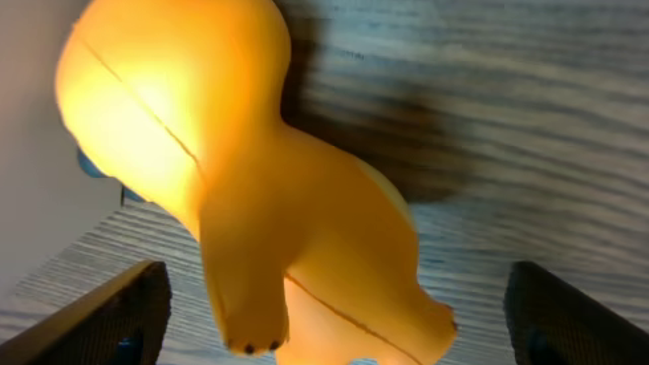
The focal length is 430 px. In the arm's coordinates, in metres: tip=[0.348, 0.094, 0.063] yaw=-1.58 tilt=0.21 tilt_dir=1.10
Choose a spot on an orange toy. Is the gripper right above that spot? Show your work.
Orange toy: at (291, 211)
Spot straight below the gripper: (343, 240)
Offset right in the image ≈ -0.013 m
Offset up in the image ≈ 0.008 m
Image right, in the arm's axes = (cos(yaw), sin(yaw)) = (cos(-1.58), sin(-1.58)) = (-0.009, -1.000)
Image up, in the arm's axes = (-sin(yaw), cos(yaw)) = (1.000, -0.009)
Move = offset right × image right + offset up × image up = -0.013 × (-0.009, -1.000) + 0.008 × (1.000, -0.009) = (0.008, 0.013) m
New position = tip + move = (0.348, 0.094) + (0.008, 0.013) = (0.356, 0.107) m
Length of the move = √(0.008² + 0.013²) = 0.015 m
Lined up (within 0.02 m)? 0.015 < 0.02, so yes
